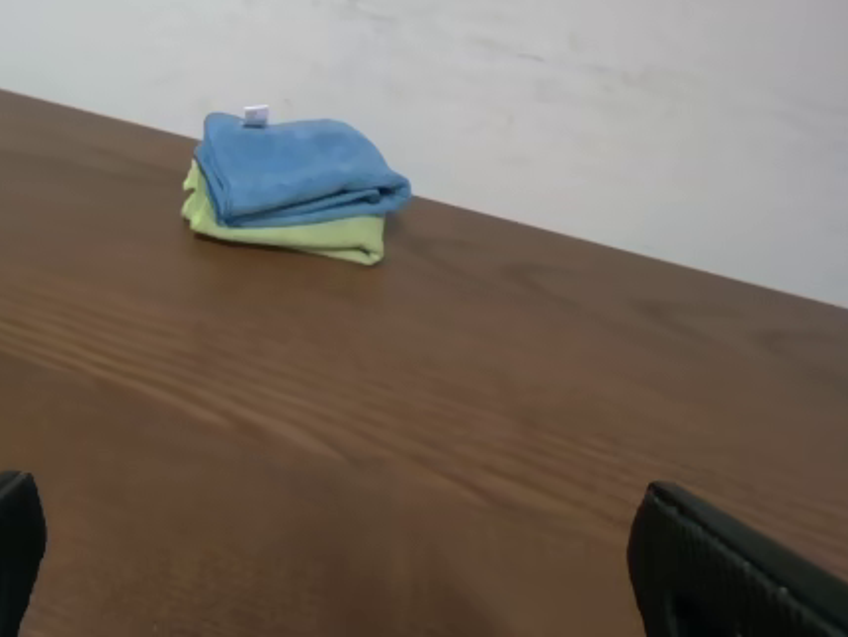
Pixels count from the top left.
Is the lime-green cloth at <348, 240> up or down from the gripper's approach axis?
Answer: Down
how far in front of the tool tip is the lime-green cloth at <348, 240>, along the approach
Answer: ~374 millimetres
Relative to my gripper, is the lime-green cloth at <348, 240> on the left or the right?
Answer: Right
